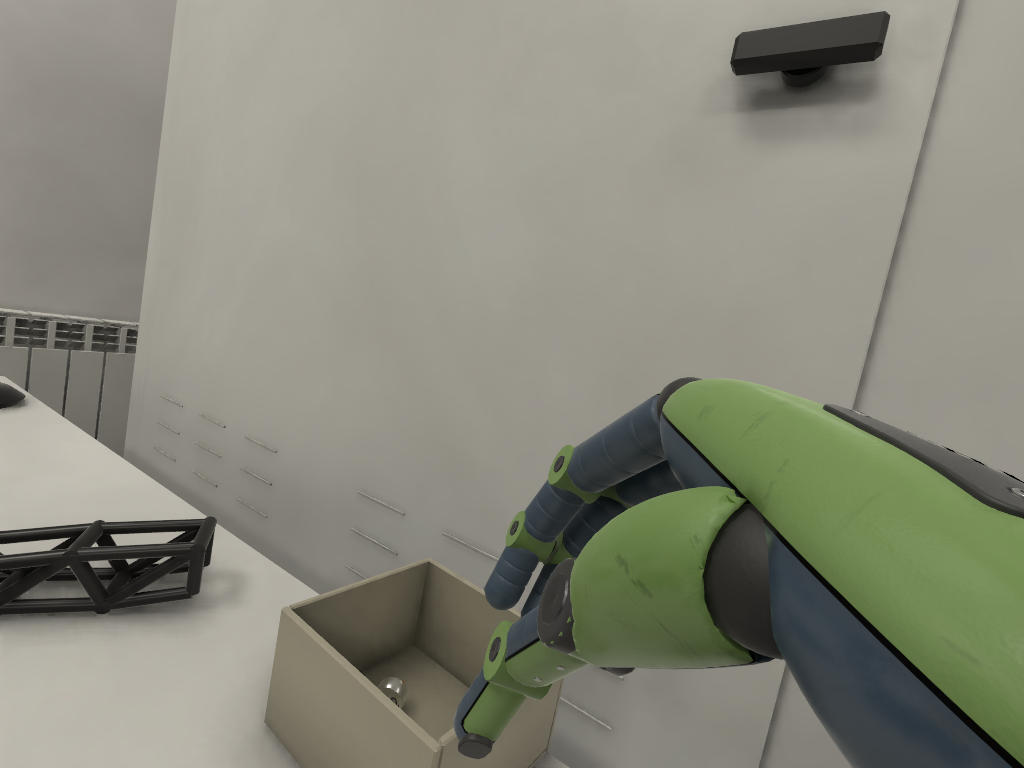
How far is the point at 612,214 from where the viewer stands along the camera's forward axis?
38.2 cm

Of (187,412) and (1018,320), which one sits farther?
(187,412)

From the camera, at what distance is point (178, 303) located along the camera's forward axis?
0.743 metres

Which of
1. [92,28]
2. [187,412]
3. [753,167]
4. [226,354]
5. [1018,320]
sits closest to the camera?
[1018,320]

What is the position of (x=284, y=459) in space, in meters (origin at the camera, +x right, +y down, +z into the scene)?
(-0.276, 0.091, 0.597)

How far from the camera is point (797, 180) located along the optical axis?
31.6 cm

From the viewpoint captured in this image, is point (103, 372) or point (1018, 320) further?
point (103, 372)

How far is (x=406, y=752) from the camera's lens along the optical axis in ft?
0.670

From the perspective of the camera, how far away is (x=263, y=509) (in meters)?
0.618

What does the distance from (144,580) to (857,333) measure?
1.606ft

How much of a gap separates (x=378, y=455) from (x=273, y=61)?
522 mm

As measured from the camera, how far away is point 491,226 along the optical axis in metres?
0.442

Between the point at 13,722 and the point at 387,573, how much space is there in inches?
7.40

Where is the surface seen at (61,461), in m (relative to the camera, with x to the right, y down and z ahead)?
(-0.507, 0.087, 0.554)

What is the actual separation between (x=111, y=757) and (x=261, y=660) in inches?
3.37

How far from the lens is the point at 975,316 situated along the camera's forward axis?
0.274 meters

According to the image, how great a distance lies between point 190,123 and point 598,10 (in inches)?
25.69

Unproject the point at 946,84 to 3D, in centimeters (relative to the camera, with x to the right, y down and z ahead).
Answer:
(25.0, -17.2, 28.3)

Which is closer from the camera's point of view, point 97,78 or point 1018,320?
point 1018,320

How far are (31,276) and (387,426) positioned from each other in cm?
150.4

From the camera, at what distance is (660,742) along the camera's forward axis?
355mm

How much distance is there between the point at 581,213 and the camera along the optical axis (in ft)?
1.298

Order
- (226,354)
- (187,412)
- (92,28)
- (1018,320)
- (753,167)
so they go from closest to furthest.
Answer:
(1018,320) → (753,167) → (226,354) → (187,412) → (92,28)
